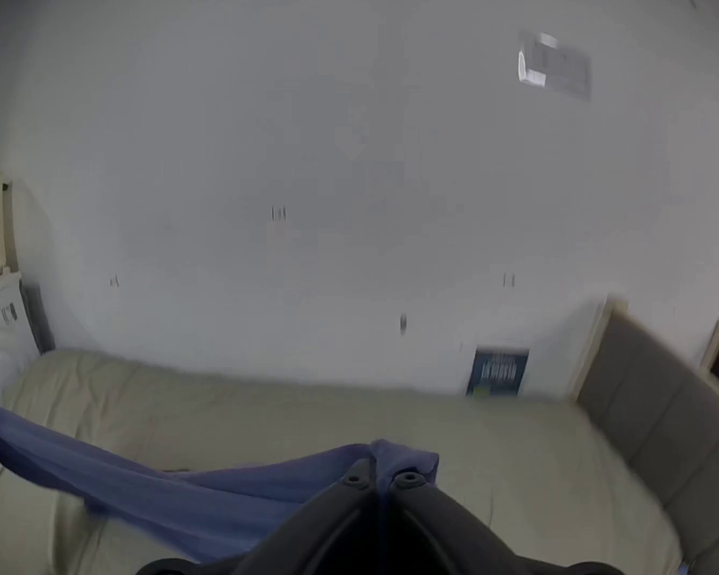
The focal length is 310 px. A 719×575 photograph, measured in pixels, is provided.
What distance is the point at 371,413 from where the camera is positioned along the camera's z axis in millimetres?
724

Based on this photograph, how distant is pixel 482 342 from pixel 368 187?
1.726 feet

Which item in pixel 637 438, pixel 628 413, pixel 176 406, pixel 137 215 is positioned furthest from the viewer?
pixel 137 215

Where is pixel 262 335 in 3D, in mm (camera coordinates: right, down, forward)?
(-284, 132, 854)

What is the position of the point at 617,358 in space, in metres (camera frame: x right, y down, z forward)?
(0.674, 0.163, 0.589)

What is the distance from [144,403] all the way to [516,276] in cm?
107.6

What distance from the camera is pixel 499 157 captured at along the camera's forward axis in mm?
671

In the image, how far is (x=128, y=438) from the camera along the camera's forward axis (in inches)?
21.12

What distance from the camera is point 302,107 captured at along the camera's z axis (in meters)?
0.678

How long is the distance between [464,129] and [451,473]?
785 mm

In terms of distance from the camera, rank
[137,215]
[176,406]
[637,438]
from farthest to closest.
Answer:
[137,215] → [176,406] → [637,438]

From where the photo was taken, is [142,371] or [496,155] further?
[142,371]

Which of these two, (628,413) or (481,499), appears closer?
(481,499)

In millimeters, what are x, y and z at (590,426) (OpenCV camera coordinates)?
(618, 354, 596)

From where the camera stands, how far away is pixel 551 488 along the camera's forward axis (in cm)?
44.0

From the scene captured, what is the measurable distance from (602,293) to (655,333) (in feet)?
1.134

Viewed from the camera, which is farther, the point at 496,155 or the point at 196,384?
the point at 196,384

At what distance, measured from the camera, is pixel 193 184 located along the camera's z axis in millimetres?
748

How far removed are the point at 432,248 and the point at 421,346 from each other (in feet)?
0.904

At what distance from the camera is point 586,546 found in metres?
0.291

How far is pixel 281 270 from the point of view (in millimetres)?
798

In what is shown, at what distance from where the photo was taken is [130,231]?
79.8 cm

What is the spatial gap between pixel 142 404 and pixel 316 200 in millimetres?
717
